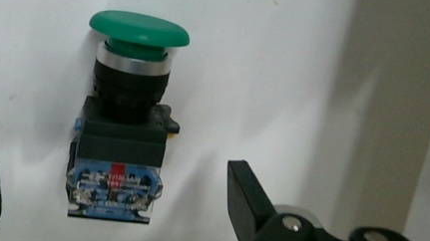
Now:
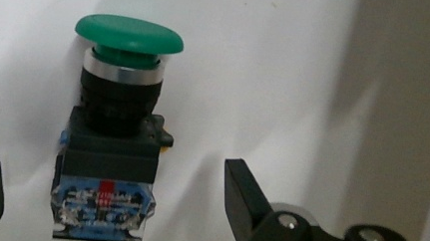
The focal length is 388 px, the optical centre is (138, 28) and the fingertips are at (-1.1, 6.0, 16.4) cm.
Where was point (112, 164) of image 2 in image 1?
[122, 149]
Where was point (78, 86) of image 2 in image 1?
[91, 76]
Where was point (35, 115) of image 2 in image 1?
[51, 103]
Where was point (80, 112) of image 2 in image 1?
[93, 100]
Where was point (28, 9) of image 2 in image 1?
[45, 5]
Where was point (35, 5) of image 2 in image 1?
[52, 1]
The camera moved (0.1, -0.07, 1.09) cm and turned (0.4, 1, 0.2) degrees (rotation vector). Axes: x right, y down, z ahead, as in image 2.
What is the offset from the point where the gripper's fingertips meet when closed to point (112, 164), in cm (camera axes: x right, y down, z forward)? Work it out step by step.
In image 1: (122, 149)
Lens distortion: small
Corrected for the turn = (122, 149) rotated by (-0.4, -1, -0.2) degrees = (116, 152)
Shift in y = 152 - 164 = -12 px
Pixels from centre = 152 - 28 = 124 px
Depth = (focal length × move down - pixels from centre × move ahead) / shift = (388 × (-0.07) - 124 × 1.09) / (-12) = (-27.16 - 135.16) / (-12) = -162.32 / (-12) = 13.5 cm
Right of the camera = (x - centre x) × depth / focal length = (112 - 138) × 13.5 / 388 = -0.9 cm
Down from the camera = (y - centre y) × depth / focal length = (164 - 28) × 13.5 / 388 = 4.7 cm
From the fingertips = (right, down, depth) - fingertips = (-0.9, 4.7, 13.5) - (-1.1, 6.0, 16.4) = (0.2, -1.3, -2.9) cm
Between the fingers? maybe
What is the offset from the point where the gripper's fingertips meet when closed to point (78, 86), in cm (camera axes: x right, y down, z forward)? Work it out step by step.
In image 1: (91, 76)
Lens distortion: small
Corrected for the turn = (91, 76) rotated by (-0.4, -1, -0.2) degrees = (84, 79)
Shift in y = 79 - 86 = -7 px, too small to triangulate
Depth ≈ 16.0 cm
Right of the camera = (x - centre x) × depth / focal length = (78 - 138) × 16.0 / 388 = -2.5 cm
Down from the camera = (y - centre y) × depth / focal length = (86 - 28) × 16.0 / 388 = 2.4 cm
From the fingertips = (right, down, depth) - fingertips = (-2.5, 2.4, 16.0) - (-1.1, 6.0, 16.4) = (-1.4, -3.6, -0.4) cm
Between the fingers? no
